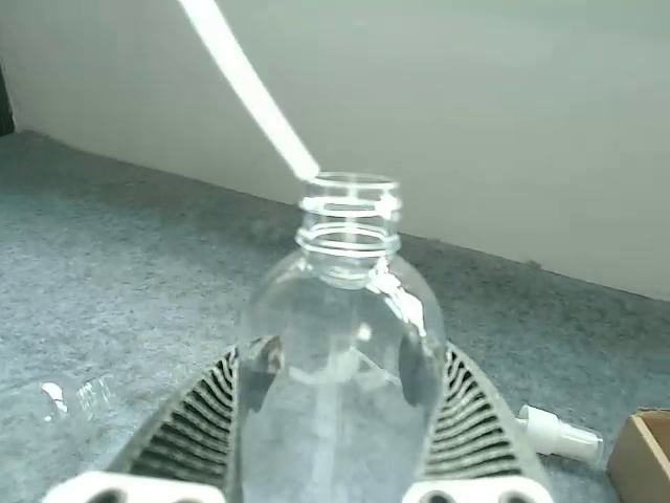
From the camera, how far is the spot at <396, 179>? Reply in plain English.
=> 47.7 centimeters from the camera.
how far away is the spot at <573, 277> from the camera in this shot
Reply in plain English.
=> Roughly 44.1 centimeters.
Need depth of the spot at <511, 237> from the camera. Reply in plain English.
=> Depth: 45.2 centimeters.
What's the distance from my viewpoint to the spot at <430, 230>? Reply in plain English.
=> Close to 48.3 centimeters.
